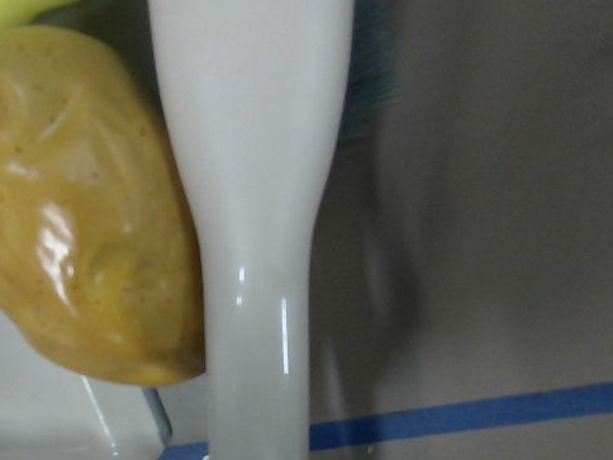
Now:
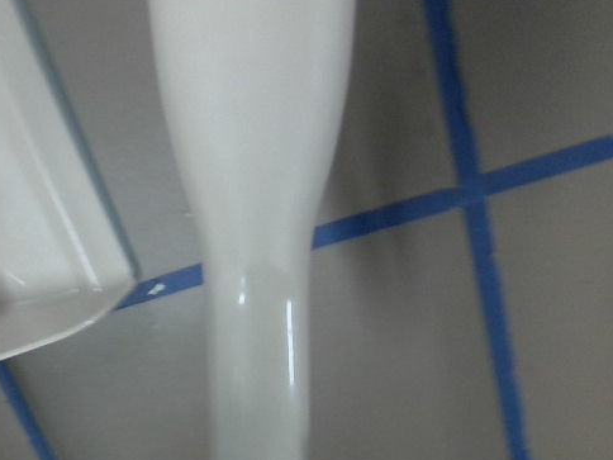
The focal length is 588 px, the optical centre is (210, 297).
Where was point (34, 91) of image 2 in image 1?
hidden
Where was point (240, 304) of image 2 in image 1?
moved
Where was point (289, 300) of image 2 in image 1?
moved
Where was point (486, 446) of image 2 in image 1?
out of view
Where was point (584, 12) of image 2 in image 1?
out of view
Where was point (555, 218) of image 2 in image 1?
out of view
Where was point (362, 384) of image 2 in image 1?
out of view
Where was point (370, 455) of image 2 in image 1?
out of view
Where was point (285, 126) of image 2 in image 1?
moved
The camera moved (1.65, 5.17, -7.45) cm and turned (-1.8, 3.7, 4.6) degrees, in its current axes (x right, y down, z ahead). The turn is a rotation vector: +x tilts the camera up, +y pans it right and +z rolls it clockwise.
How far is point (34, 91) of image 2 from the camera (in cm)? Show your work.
In image 1: hidden, so can't triangulate
Depth ≈ 24.4 cm
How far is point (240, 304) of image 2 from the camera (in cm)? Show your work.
In image 1: it moved, so can't triangulate
Depth ≈ 12.9 cm
